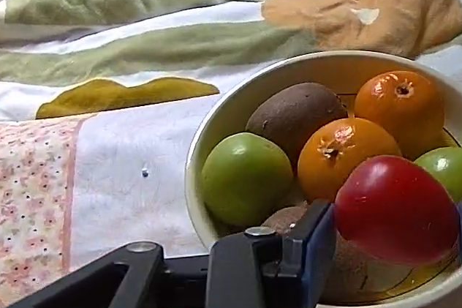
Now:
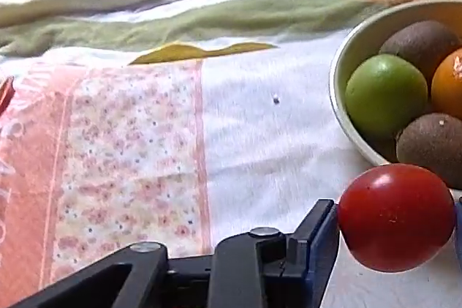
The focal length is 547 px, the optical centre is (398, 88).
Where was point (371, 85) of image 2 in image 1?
[227, 170]
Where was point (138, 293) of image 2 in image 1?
on the gripper
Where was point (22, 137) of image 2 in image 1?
out of view
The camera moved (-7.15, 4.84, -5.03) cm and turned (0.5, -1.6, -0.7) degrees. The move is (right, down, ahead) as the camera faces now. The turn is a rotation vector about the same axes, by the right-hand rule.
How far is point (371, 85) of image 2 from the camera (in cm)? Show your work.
Match in image 1: (227, 170)
Lens distortion: too large to triangulate
Depth by eye: about 33.9 cm
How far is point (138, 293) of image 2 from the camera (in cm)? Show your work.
Match in image 1: it moves with the camera, so can't triangulate
Depth by eye: about 7.8 cm
